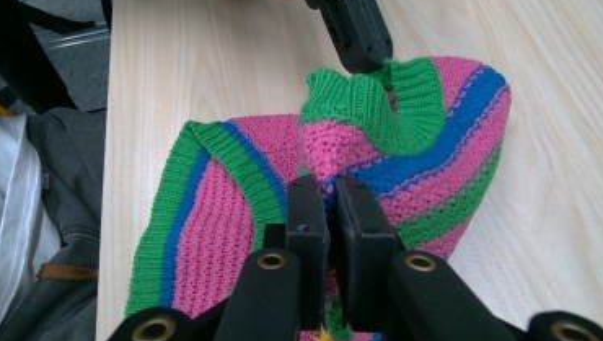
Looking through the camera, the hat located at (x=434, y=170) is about 0.15 meters away.
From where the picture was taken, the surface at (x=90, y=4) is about 1.26 meters away.
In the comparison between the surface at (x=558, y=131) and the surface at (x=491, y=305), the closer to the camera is the surface at (x=491, y=305).
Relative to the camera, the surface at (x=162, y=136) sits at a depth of 0.23 meters.
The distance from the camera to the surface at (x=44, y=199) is 0.31 meters.
